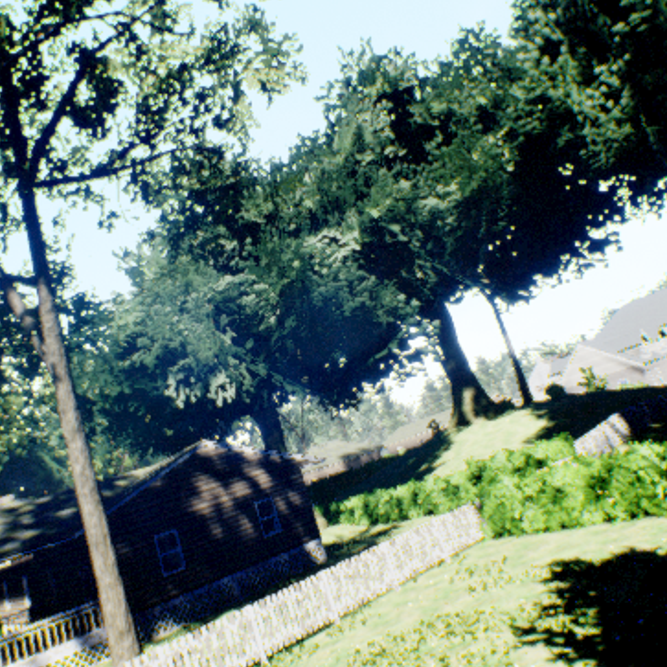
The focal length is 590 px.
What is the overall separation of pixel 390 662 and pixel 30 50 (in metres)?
15.1

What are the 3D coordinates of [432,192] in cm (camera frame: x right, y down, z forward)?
(680, -1009, 4260)

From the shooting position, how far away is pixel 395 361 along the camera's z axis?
119 feet

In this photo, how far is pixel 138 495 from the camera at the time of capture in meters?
23.2

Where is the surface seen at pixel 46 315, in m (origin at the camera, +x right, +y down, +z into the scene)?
(-7.51, -0.48, 14.62)

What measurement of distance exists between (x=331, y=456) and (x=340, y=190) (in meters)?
47.5

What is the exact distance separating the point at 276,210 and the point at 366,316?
9.53 metres

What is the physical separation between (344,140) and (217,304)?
13.3 meters

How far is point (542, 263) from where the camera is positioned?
41241 millimetres

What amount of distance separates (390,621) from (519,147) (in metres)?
28.4

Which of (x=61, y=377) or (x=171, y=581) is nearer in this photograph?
(x=61, y=377)

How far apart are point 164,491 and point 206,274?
53.6ft

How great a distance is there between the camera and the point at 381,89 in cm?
4634

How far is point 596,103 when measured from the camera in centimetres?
2326

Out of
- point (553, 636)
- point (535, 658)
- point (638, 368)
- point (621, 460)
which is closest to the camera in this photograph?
point (535, 658)

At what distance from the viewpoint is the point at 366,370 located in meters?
36.7

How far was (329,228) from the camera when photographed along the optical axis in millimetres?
34621

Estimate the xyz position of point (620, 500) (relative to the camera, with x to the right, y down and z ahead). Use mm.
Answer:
(8060, 4766, 17810)

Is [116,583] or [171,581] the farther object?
[171,581]

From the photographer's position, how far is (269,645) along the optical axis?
14.6m

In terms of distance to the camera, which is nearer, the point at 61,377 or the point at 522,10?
the point at 61,377

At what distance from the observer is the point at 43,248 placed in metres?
14.6

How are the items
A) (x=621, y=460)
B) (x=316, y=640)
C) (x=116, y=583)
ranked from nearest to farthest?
(x=116, y=583), (x=316, y=640), (x=621, y=460)
